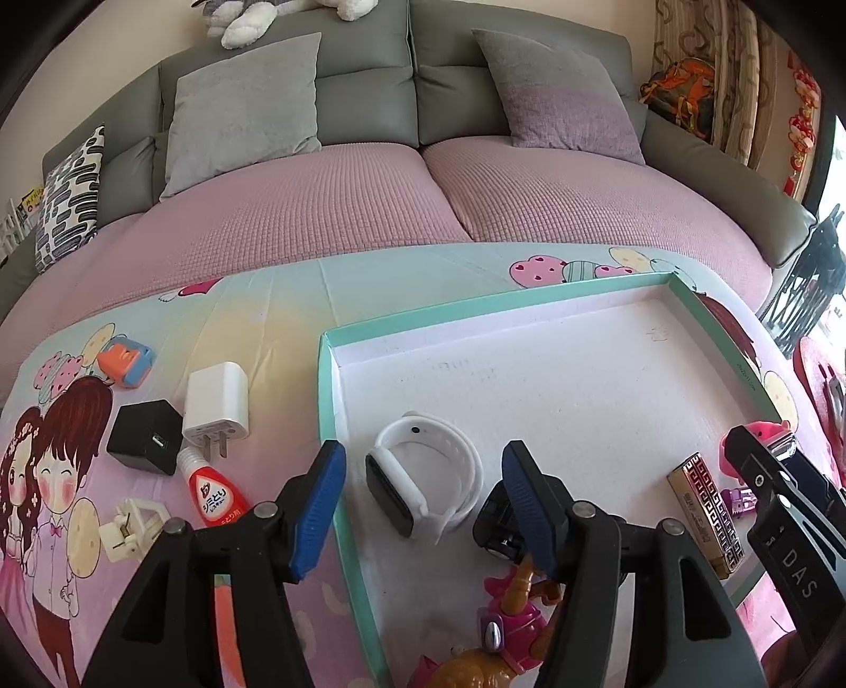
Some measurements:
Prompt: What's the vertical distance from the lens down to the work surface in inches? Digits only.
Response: 6.2

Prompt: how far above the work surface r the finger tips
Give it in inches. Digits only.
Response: 1.3

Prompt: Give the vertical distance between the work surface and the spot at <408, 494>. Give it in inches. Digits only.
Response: 1.3

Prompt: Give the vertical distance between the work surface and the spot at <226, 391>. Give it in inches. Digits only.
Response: 0.8

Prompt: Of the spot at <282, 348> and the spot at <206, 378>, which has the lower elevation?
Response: spot at <282, 348>

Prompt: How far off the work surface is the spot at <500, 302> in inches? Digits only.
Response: 0.9

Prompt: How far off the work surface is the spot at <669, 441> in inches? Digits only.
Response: 0.0

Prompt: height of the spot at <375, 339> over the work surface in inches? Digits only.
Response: 0.7

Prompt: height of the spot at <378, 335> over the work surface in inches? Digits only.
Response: 0.7

